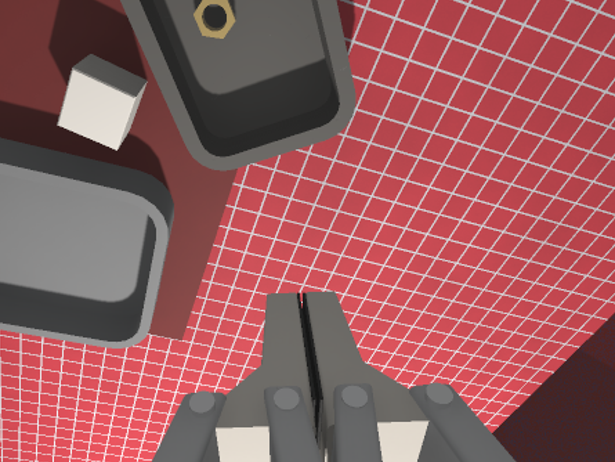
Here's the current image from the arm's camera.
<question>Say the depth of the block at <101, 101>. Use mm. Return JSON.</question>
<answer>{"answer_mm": 186}</answer>
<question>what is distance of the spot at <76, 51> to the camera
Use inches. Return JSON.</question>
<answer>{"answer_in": 7.8}</answer>
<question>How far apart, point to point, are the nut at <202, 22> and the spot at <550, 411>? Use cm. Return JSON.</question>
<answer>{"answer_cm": 217.5}</answer>
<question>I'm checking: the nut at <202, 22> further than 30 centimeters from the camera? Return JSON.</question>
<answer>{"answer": false}</answer>
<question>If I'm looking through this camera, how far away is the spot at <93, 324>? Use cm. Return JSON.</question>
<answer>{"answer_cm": 27.6}</answer>
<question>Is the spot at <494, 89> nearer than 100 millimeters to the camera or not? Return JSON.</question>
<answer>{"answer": false}</answer>
